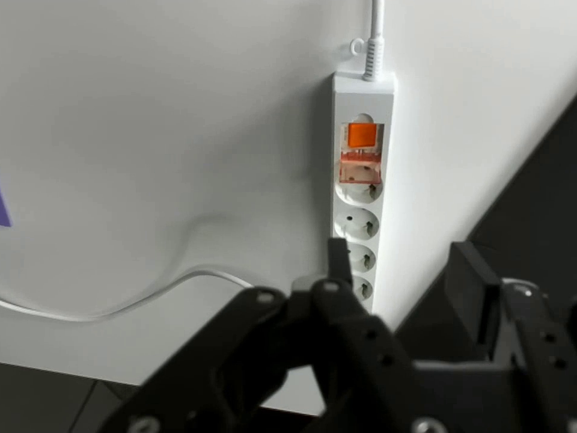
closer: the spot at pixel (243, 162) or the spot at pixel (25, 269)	The spot at pixel (243, 162)
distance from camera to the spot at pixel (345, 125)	13.6 inches
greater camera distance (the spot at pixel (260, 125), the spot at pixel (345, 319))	The spot at pixel (260, 125)
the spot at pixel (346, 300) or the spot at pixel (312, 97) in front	The spot at pixel (346, 300)
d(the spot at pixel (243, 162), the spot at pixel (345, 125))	4.6 inches
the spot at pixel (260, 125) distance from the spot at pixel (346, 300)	11.7 inches
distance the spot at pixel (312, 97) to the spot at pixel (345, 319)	11.7 inches
